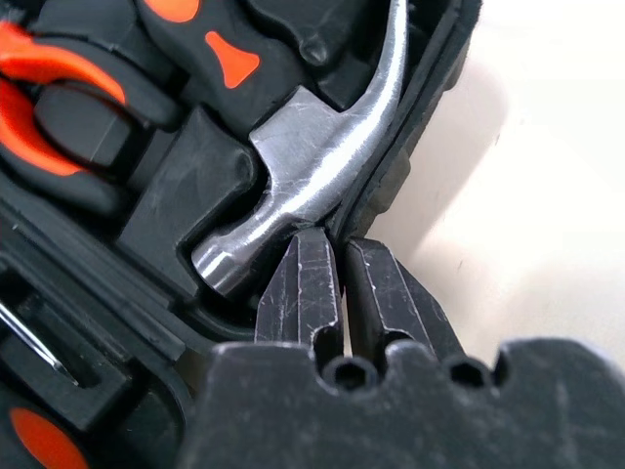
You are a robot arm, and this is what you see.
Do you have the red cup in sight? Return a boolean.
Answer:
false
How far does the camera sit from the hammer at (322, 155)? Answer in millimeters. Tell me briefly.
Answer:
Estimated at 106 mm.
